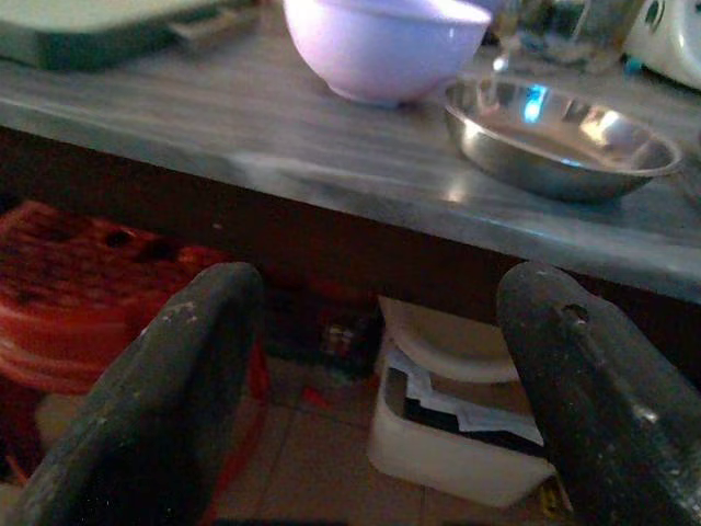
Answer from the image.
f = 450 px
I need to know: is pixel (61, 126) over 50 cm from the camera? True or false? False
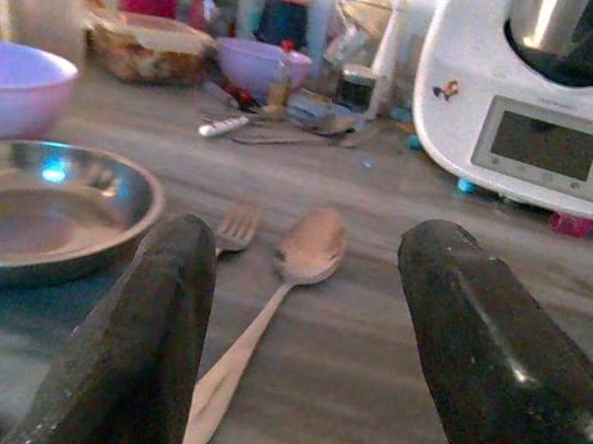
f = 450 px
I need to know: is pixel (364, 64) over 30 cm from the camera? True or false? True
